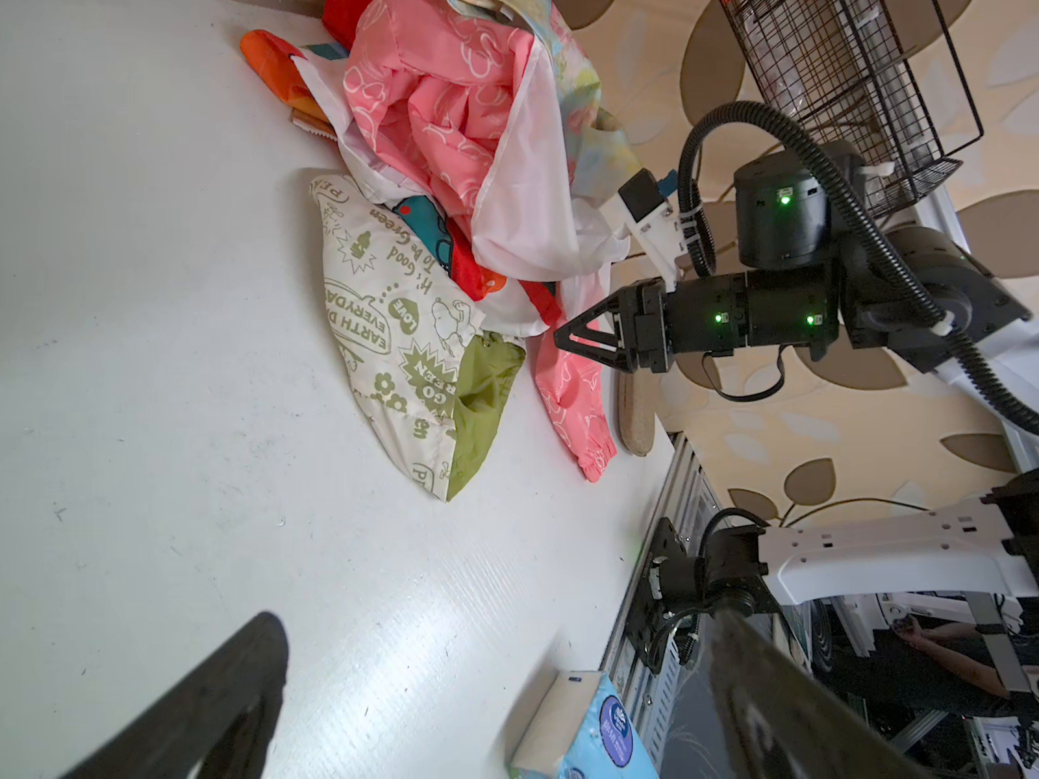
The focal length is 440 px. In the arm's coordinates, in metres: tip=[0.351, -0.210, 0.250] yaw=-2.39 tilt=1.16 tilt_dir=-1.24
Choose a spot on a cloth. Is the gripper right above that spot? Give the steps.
Cloth: at (434, 371)
Going straight down, the gripper lands at: (207, 653)
Gap right in the picture ~ 0.111 m
Gap up in the picture ~ 0.202 m
Picture right, in the arm's axes = (cos(yaw), sin(yaw)) = (cos(-2.39), sin(-2.39)) = (-0.731, -0.683)
Picture up, in the arm's axes = (-sin(yaw), cos(yaw)) = (0.683, -0.731)
Move = gap right * picture right + gap up * picture up = 0.111 * (-0.731, -0.683) + 0.202 * (0.683, -0.731) = (0.057, -0.223) m
Target = tip + move = (0.351, -0.210) + (0.057, -0.223) = (0.408, -0.433) m
Length of the move = sqrt(0.057**2 + (-0.223)**2) = 0.230 m
Lined up (within 0.02 m)? 0.230 >= 0.02, so no
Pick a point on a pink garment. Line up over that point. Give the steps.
Pink garment: at (434, 74)
Going straight down, the gripper lands at: (207, 653)
Gap right in the picture ~ 0.022 m
Gap up in the picture ~ 0.390 m
Picture right, in the arm's axes = (cos(yaw), sin(yaw)) = (cos(-2.39), sin(-2.39)) = (-0.731, -0.683)
Picture up, in the arm's axes = (-sin(yaw), cos(yaw)) = (0.683, -0.731)
Move = gap right * picture right + gap up * picture up = 0.022 * (-0.731, -0.683) + 0.390 * (0.683, -0.731) = (0.250, -0.300) m
Target = tip + move = (0.351, -0.210) + (0.250, -0.300) = (0.601, -0.510) m
Length of the move = sqrt(0.250**2 + (-0.300)**2) = 0.391 m
Lined up to begin with (within 0.02 m)? 0.391 >= 0.02, so no
